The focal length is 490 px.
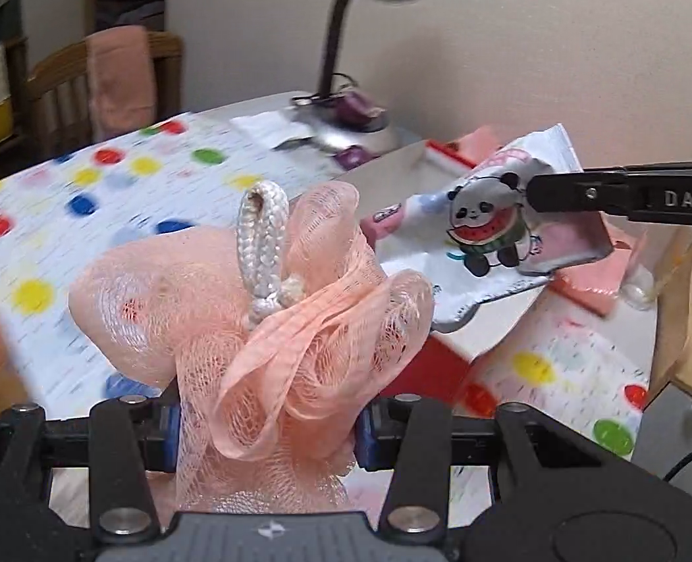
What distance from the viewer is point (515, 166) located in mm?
231

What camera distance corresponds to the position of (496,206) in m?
0.242

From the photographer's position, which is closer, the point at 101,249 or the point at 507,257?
the point at 507,257

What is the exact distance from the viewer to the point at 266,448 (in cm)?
10.7

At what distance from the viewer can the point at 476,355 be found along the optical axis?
1.083 feet

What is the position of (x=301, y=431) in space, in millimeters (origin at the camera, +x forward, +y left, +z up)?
(112, 10, -35)

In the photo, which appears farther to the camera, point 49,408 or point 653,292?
point 653,292

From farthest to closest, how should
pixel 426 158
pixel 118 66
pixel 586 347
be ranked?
pixel 118 66, pixel 426 158, pixel 586 347

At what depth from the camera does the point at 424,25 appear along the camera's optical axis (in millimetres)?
802

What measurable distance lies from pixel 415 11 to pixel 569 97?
314 mm

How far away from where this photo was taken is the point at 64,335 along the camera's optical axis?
39.8 cm

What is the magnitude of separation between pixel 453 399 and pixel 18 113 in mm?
2138

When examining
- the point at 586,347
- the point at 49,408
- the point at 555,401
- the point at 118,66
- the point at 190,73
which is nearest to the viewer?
the point at 49,408

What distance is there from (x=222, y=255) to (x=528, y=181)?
16.5 cm

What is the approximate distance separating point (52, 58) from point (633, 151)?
3.841ft

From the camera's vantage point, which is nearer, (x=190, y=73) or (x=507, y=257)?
(x=507, y=257)

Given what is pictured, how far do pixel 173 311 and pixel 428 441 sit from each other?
0.074 m

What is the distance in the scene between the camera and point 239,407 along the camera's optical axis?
0.106m

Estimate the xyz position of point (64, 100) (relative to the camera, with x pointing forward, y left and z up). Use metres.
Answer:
(0.965, 0.650, 0.427)

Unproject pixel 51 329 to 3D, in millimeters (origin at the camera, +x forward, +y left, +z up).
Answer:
(398, 271, -48)

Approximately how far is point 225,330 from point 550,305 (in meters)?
0.525

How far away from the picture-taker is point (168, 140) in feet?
2.270

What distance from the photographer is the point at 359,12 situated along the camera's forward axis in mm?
851
